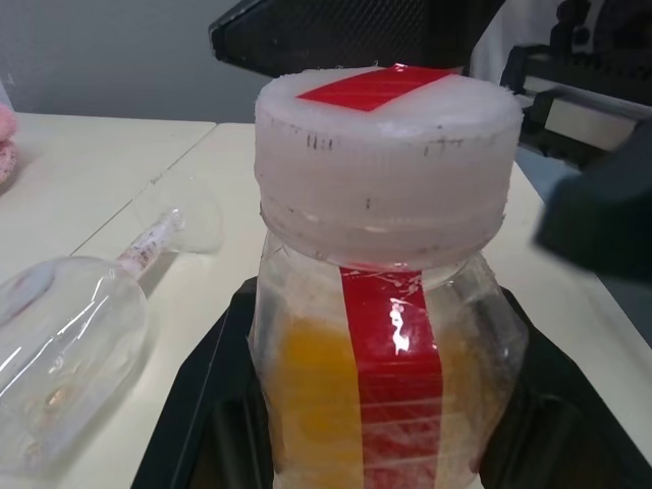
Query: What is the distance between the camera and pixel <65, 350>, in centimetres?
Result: About 20 centimetres
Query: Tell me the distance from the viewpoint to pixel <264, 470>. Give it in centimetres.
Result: About 7 centimetres
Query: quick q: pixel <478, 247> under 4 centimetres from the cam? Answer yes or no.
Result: No
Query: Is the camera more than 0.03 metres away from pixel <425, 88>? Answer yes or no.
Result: Yes
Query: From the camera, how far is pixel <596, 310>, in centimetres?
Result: About 28 centimetres
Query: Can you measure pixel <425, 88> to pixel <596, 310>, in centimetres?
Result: About 29 centimetres
